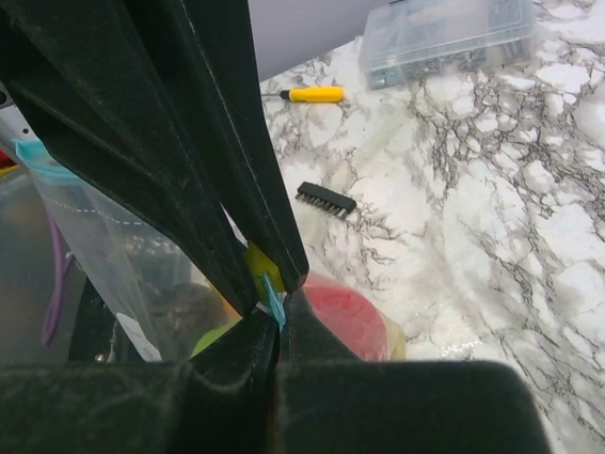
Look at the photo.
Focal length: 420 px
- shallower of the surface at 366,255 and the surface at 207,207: the surface at 207,207
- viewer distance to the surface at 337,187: 0.470 metres
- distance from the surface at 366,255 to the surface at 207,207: 0.323 metres
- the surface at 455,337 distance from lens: 0.322 metres
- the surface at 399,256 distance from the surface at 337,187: 0.122 metres
